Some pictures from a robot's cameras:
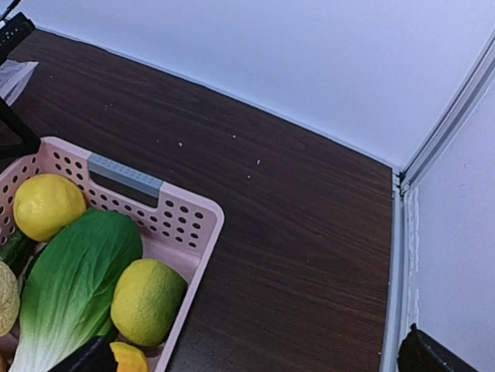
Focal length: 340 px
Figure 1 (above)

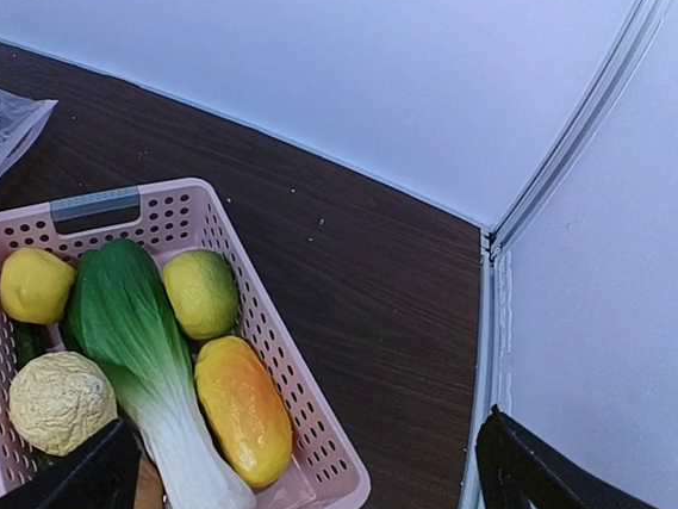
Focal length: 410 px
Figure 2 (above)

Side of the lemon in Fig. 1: left.
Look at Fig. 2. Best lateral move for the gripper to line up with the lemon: left.
